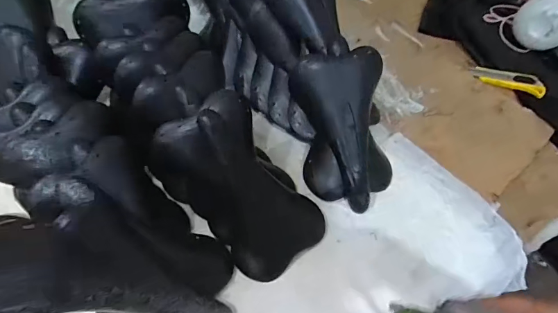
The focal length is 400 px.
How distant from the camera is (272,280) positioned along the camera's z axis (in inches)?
23.15

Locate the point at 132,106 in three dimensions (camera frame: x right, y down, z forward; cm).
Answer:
(-20.2, -7.0, 55.0)

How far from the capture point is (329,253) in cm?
60.7

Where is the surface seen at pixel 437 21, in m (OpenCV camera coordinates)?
(0.376, -0.322, 0.944)

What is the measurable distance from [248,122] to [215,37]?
9.78 inches

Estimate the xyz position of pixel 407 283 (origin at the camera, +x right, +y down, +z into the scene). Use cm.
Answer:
(18.6, 18.5, 57.9)

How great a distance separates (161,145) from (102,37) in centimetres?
18.2

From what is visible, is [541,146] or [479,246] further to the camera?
[541,146]

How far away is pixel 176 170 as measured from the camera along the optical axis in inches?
23.51

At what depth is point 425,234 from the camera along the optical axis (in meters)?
0.640

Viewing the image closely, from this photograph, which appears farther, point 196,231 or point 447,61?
point 447,61

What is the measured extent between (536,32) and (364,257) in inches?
23.30

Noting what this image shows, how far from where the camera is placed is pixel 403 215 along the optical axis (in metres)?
0.653

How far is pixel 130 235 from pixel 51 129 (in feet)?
0.567

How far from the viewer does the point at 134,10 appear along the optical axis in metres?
0.594

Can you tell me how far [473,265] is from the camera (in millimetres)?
613

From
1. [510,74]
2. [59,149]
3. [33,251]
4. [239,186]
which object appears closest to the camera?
[33,251]

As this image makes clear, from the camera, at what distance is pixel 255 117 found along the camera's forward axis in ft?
2.498

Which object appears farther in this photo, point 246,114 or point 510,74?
point 510,74

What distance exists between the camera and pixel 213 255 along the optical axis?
23.08 inches

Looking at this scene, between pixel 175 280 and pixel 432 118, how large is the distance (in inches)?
20.55

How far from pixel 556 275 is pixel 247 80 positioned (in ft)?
4.293

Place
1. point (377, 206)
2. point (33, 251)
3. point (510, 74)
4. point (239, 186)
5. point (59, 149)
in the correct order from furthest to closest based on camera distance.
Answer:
point (510, 74), point (377, 206), point (239, 186), point (59, 149), point (33, 251)
